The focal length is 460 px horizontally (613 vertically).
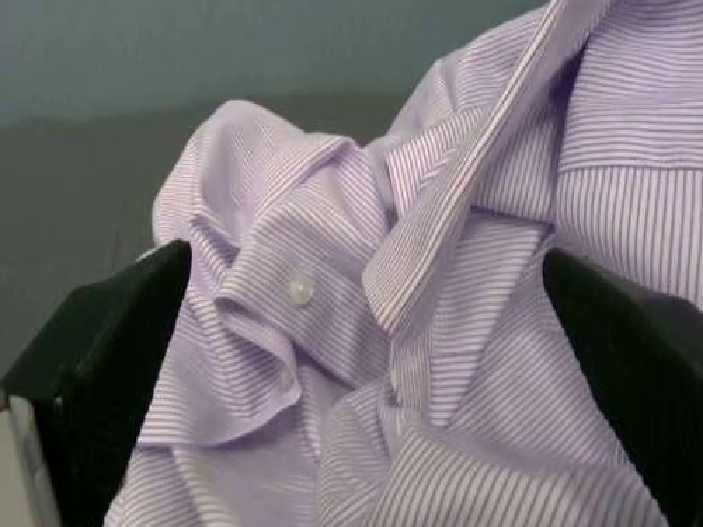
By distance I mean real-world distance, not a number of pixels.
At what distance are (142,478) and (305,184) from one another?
12.6 centimetres

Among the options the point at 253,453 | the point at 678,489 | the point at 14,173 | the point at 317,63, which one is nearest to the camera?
the point at 678,489

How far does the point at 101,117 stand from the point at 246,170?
11.24 inches

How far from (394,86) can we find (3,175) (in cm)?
37.8

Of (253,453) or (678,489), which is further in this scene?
(253,453)

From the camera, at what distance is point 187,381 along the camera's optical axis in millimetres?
190

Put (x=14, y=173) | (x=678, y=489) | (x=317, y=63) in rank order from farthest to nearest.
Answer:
(x=317, y=63)
(x=14, y=173)
(x=678, y=489)

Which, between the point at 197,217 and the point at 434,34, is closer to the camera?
the point at 197,217

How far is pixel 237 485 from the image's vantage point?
17.2 centimetres

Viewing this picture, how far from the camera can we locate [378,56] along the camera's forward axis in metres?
0.494

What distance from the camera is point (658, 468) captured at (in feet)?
0.294

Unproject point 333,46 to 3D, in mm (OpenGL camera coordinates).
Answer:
(-20, 170, -477)

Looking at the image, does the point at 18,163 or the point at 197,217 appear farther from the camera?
the point at 18,163

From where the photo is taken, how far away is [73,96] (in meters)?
0.433

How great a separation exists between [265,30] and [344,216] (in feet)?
0.951

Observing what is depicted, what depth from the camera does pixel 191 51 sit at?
44.2 centimetres

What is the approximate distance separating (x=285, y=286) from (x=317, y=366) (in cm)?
3.5

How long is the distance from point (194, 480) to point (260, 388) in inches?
1.55

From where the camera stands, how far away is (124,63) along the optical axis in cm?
43.2

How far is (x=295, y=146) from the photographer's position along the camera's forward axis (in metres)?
0.254

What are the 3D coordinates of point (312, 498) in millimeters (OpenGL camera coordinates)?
(-16, -69, -178)

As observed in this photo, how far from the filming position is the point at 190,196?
0.776 ft

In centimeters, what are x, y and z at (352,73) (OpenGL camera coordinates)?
(0.1, 15.5, -49.7)
